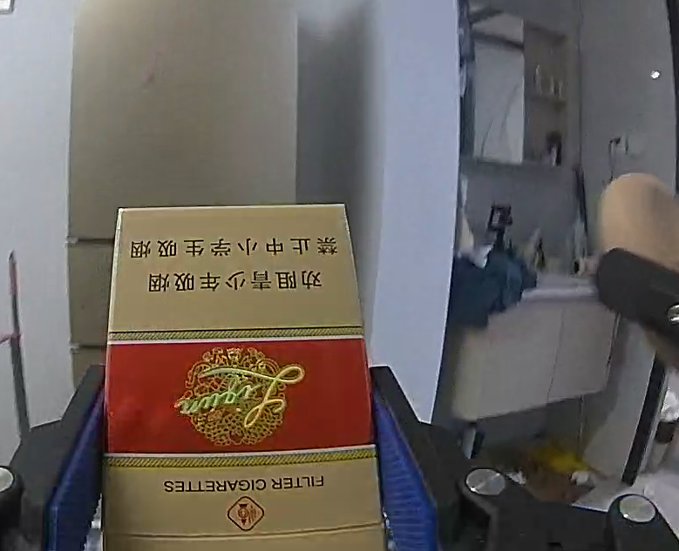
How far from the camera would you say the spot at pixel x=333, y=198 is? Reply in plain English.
The depth is 1.70 m.

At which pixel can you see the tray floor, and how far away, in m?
I can't find the tray floor in this picture.

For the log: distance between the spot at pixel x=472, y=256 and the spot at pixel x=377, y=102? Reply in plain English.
Approximately 0.54 m.

